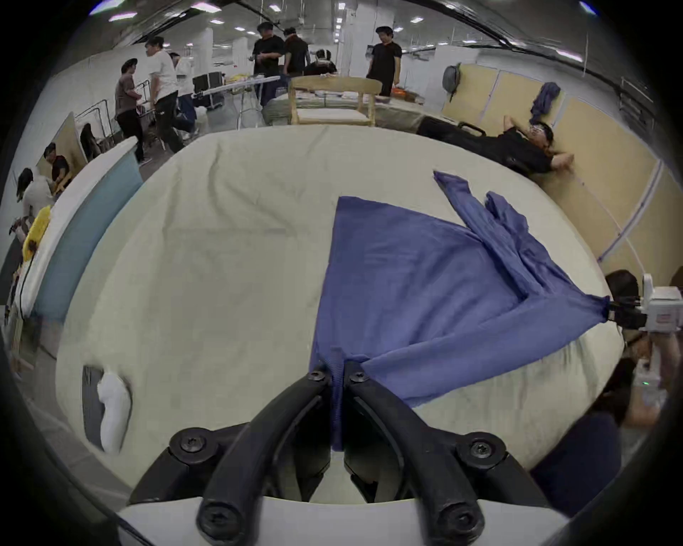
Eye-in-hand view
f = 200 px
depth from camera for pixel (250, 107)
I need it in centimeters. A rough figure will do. about 119 cm
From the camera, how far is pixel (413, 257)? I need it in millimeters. about 274 mm
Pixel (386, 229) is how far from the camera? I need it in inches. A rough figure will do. about 12 in
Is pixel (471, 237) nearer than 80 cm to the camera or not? yes
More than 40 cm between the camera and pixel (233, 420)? no
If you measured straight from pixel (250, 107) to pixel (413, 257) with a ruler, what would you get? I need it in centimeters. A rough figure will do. about 185 cm
